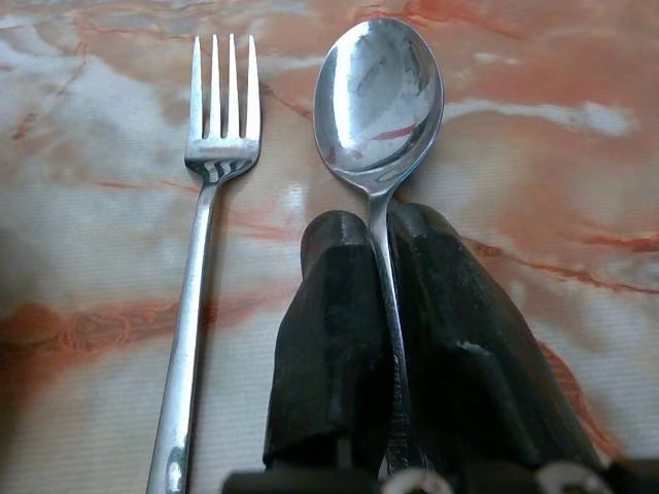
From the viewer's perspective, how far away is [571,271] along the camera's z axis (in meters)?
0.102

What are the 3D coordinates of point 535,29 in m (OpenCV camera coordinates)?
(0.081, -0.084, 0.160)

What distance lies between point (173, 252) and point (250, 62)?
0.262ft

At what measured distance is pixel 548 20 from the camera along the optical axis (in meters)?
0.164

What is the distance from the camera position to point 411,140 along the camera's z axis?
0.124m

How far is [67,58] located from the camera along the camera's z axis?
159 millimetres

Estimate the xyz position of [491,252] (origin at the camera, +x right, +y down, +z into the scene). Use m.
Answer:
(0.041, 0.002, 0.105)

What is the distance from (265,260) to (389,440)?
1.99 inches

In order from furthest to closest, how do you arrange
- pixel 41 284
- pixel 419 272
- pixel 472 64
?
pixel 472 64, pixel 41 284, pixel 419 272

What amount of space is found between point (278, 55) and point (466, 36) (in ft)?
0.236

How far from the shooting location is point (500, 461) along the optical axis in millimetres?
60

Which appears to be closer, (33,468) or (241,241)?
(33,468)

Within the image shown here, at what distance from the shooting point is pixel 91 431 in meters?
0.085

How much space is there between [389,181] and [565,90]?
7.3 centimetres

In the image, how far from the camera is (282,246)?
0.354ft

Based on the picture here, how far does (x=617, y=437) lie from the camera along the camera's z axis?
8.2 cm

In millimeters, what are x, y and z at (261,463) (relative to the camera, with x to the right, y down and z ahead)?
(-13, 42, 80)

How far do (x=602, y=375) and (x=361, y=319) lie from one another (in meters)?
0.060

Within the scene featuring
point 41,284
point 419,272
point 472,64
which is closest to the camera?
point 419,272

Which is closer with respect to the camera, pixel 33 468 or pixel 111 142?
pixel 33 468

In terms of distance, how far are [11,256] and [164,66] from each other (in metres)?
0.085

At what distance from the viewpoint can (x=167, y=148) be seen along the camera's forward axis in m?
0.130
